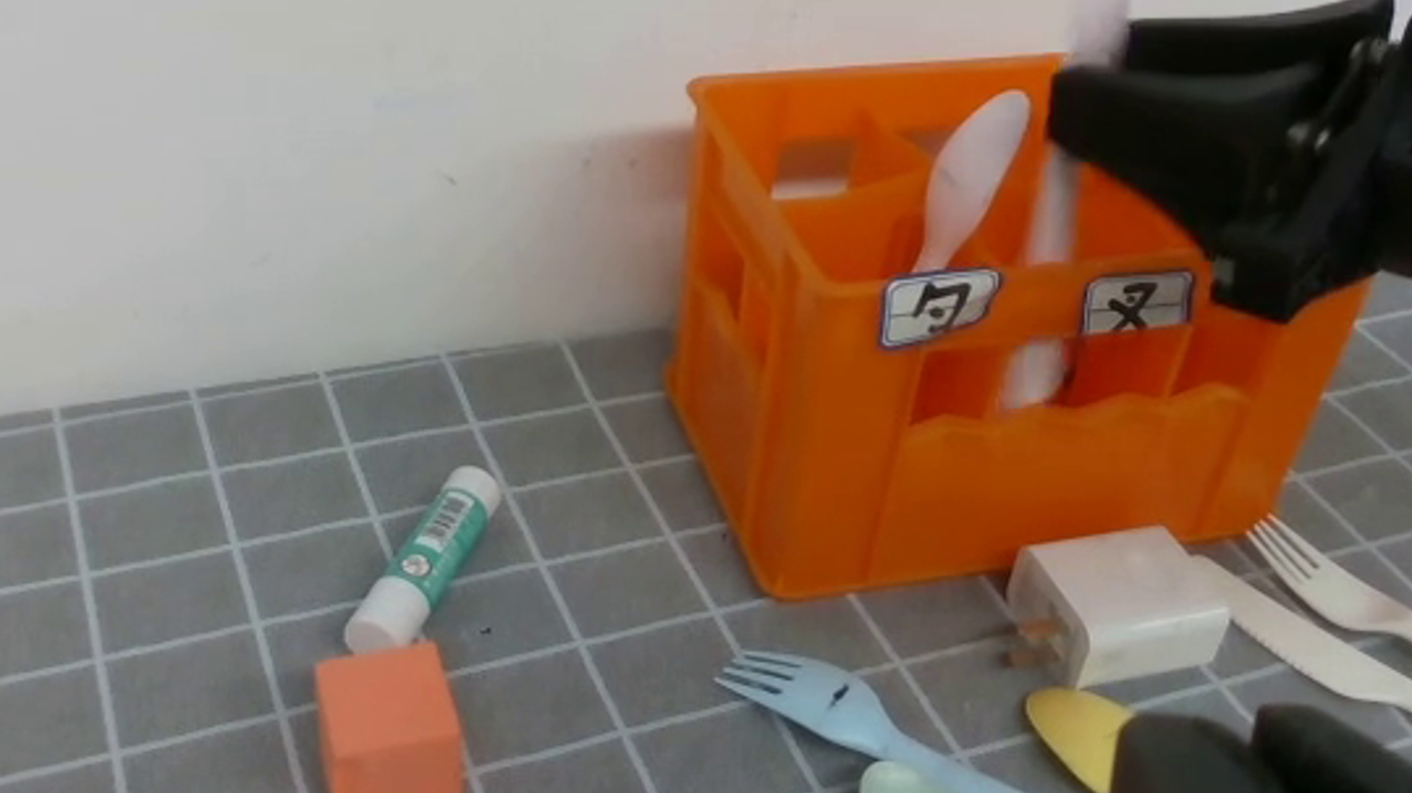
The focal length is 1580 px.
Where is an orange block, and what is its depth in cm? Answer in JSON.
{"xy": [394, 760], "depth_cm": 45.2}
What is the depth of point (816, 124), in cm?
59.7
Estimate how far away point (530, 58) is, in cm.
59.1
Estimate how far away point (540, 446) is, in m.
0.622
